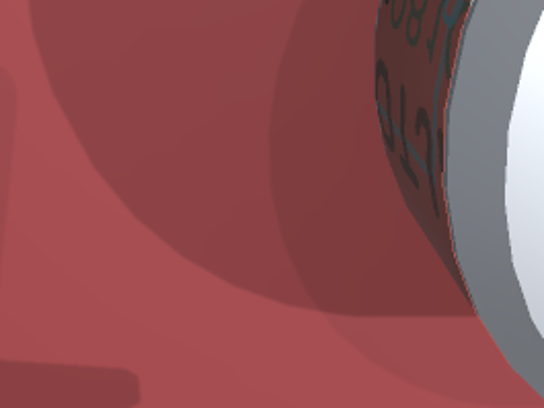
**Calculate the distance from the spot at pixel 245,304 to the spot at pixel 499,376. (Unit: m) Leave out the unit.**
0.039

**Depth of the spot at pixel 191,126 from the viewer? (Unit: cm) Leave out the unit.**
11.3

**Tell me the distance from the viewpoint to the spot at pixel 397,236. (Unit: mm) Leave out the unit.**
124

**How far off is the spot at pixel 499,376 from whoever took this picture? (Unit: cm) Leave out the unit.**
13.6

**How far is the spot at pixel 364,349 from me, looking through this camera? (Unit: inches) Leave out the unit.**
5.1

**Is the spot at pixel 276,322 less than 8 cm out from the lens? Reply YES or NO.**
NO

